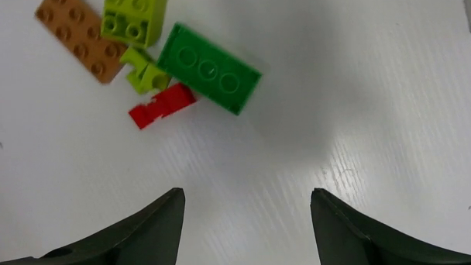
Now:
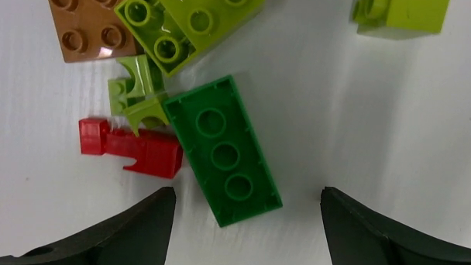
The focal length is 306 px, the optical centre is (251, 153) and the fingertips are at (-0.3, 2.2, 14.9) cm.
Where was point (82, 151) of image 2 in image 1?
[140, 128]
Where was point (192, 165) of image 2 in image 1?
[195, 89]
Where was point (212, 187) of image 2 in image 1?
[214, 94]
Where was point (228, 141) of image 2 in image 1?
[203, 60]
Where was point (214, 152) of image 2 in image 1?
[201, 72]
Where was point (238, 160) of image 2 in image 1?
[216, 67]
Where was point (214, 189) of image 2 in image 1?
[216, 94]
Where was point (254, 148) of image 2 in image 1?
[218, 51]
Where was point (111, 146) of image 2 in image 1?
[151, 113]
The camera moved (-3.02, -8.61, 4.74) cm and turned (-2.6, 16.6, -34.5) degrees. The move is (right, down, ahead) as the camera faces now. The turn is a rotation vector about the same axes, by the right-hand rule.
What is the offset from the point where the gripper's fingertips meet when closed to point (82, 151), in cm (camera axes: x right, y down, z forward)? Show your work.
In image 1: (140, 128)
Lens distortion: small
Without the rotation = (140, 128) rotated by (2.6, -16.6, 34.5) degrees = (75, 13)
Parallax in y = 13 - 151 = -138 px
Pixels from centre = 13 - 153 = -140 px
Depth = (focal length * move down - pixels from centre * move ahead) / parallax = (306 * (-8.61) - (-140) * 4.74) / (-138) = (-2634.66 - (-663.6)) / (-138) = -1971.06 / (-138) = 14.3 cm
Right of the camera = (x - centre x) * depth / focal length = (82 - 251) * 14.3 / 306 = -7.9 cm
Down from the camera = (y - centre y) * depth / focal length = (151 - 153) * 14.3 / 306 = -0.1 cm
Offset = (right, down, depth) - fingertips = (-7.9, -0.1, 14.3) - (-0.3, 2.2, 14.9) = (-7.6, -2.3, -0.6) cm
Would the fingertips close on that exact spot? no
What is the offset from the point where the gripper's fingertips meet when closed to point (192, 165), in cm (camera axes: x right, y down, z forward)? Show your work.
In image 1: (195, 89)
Lens distortion: small
Without the rotation = (195, 89) rotated by (2.6, -16.6, 34.5) degrees = (157, 20)
Parallax in y = 20 - 165 = -145 px
Pixels from centre = 20 - 153 = -133 px
Depth = (focal length * move down - pixels from centre * move ahead) / parallax = (306 * (-8.61) - (-133) * 4.74) / (-145) = (-2634.66 - (-630.42)) / (-145) = -2004.24 / (-145) = 13.8 cm
Right of the camera = (x - centre x) * depth / focal length = (192 - 251) * 13.8 / 306 = -2.7 cm
Down from the camera = (y - centre y) * depth / focal length = (165 - 153) * 13.8 / 306 = 0.5 cm
Offset = (right, down, depth) - fingertips = (-2.7, 0.5, 13.8) - (-0.3, 2.2, 14.9) = (-2.4, -1.7, -1.1) cm
Would the fingertips close on that exact spot? no
